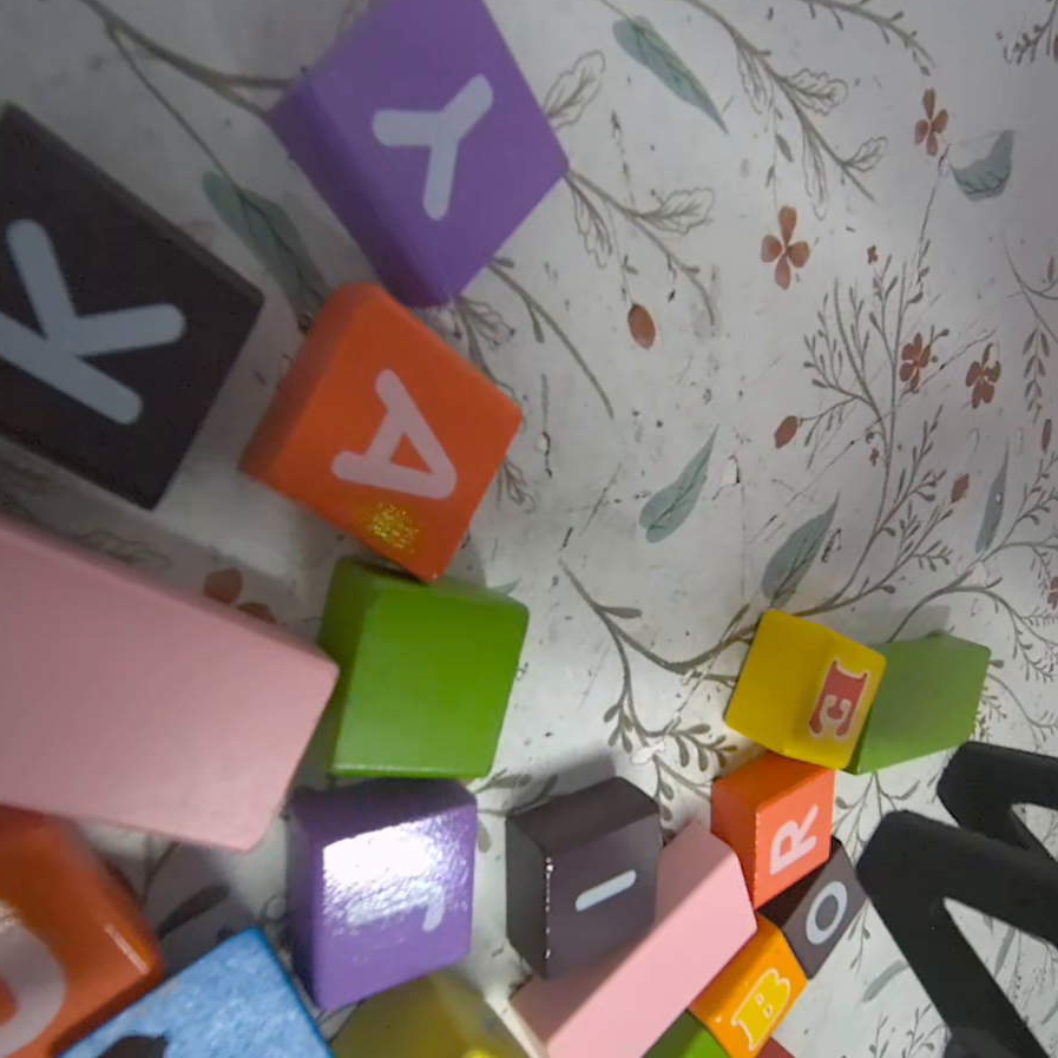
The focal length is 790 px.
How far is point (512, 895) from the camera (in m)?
0.16
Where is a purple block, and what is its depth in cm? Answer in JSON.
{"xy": [418, 135], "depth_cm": 10.3}
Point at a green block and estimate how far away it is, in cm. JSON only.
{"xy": [426, 645], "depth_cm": 12.3}
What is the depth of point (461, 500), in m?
0.12
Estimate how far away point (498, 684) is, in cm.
13.2
